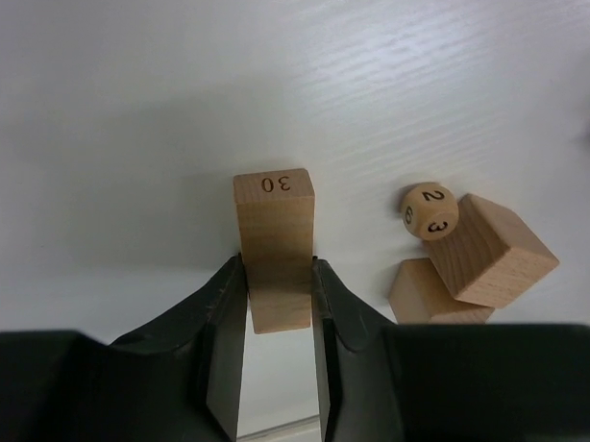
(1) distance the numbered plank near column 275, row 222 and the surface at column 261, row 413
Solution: 19.1 centimeters
